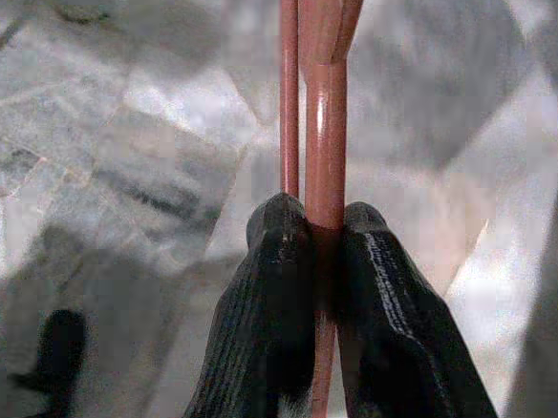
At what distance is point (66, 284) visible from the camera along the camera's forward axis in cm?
69.0

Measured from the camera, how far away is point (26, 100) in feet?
2.440

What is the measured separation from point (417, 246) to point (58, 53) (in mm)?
797

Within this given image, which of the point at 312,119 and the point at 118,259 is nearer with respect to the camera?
the point at 312,119

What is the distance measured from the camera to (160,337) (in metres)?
0.682

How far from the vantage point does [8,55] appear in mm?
762

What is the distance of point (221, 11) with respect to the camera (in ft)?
2.598

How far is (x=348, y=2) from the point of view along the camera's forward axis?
2.45 inches

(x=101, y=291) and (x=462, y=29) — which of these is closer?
(x=101, y=291)

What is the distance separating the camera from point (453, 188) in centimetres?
73.7

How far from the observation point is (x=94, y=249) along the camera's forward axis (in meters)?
0.698

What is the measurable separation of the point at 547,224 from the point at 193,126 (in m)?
0.707

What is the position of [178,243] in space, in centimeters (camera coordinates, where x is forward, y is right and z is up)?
(70.2, -18.2, -6.3)

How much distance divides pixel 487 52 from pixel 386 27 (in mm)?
217

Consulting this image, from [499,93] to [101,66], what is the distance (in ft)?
2.621

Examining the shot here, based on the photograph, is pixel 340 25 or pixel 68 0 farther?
pixel 68 0

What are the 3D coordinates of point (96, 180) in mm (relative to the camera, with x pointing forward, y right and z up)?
(716, -338, 52)
